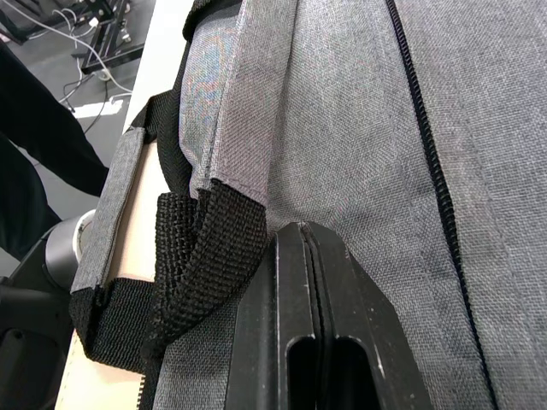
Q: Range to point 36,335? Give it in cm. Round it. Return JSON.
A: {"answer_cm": 26}
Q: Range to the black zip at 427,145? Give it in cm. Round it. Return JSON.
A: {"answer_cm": 9}
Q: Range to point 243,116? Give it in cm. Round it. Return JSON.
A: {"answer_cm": 10}
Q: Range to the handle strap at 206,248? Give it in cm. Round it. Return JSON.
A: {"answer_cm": 8}
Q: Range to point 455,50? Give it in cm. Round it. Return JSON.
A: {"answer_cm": 10}
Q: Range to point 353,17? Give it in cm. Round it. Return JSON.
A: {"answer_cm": 12}
